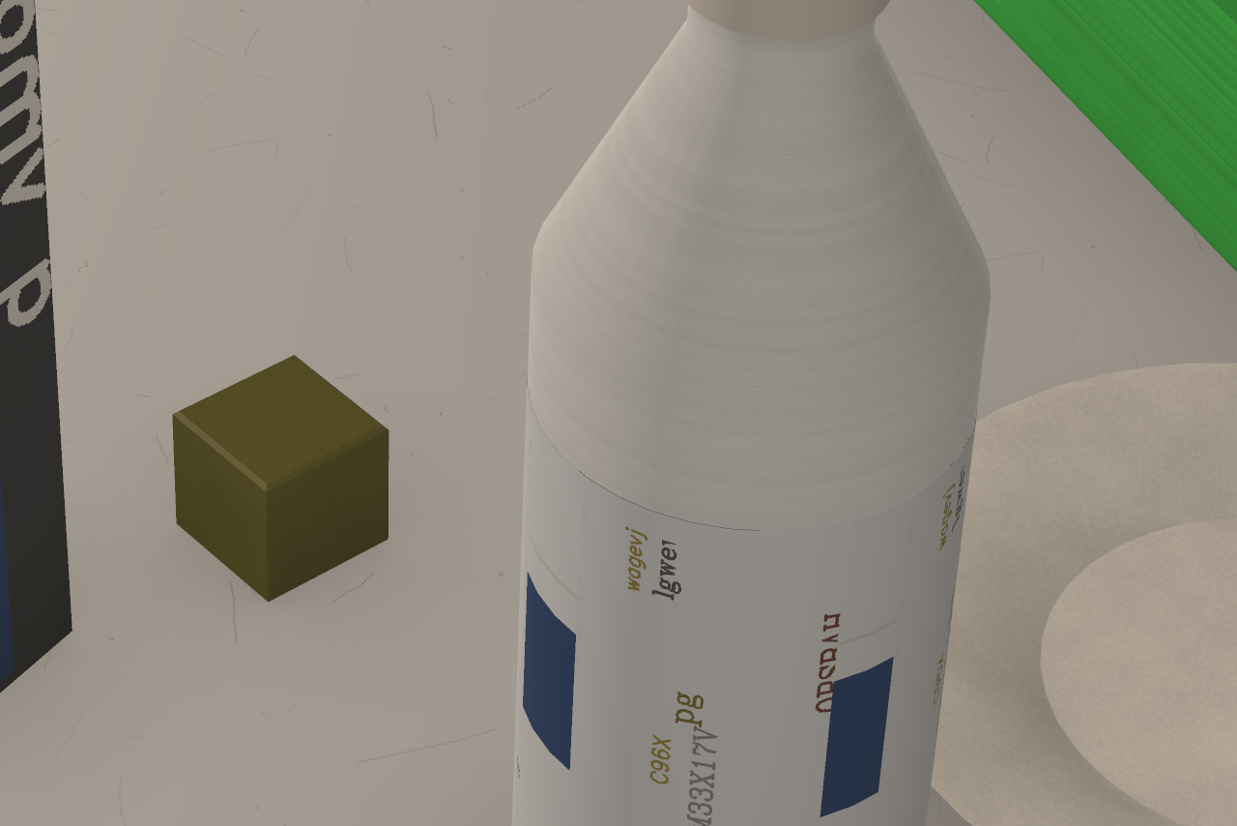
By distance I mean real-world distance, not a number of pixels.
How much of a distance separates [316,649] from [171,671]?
0.087ft

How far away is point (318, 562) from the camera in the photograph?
75.1 centimetres

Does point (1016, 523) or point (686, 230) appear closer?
point (686, 230)

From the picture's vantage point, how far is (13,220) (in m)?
0.672

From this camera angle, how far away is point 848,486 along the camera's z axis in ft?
1.891

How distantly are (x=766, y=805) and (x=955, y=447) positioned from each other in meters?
0.064

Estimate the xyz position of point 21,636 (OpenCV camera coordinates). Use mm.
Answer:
(-106, 40, 725)

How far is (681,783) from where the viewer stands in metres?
0.612

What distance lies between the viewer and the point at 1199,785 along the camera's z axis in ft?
2.346

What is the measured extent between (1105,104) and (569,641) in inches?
11.91

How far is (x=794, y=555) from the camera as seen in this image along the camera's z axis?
22.91 inches

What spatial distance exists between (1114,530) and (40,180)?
0.219 metres

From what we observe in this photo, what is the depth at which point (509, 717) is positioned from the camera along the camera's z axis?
72.7cm

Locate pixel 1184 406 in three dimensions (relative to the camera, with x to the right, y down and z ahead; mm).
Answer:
(109, -1, 784)

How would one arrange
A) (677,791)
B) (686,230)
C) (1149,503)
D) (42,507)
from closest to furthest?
(686,230), (677,791), (42,507), (1149,503)

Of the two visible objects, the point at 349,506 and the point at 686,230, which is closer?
the point at 686,230

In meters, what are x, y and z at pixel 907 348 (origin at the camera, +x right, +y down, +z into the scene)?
(0.041, -0.009, 0.570)

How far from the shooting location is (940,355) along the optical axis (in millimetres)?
574

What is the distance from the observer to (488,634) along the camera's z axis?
0.744m

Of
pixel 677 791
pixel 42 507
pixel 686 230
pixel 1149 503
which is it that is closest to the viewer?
pixel 686 230

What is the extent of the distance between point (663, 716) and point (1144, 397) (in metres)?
0.209

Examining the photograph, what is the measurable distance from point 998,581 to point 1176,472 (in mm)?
49
